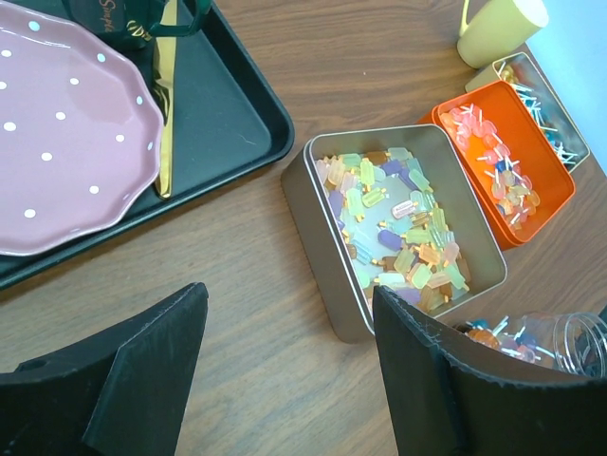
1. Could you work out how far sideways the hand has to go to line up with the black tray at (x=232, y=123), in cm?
Left 6.4 cm
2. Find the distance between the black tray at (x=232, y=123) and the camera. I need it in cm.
35.3 cm
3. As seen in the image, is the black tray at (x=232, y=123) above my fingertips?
Yes
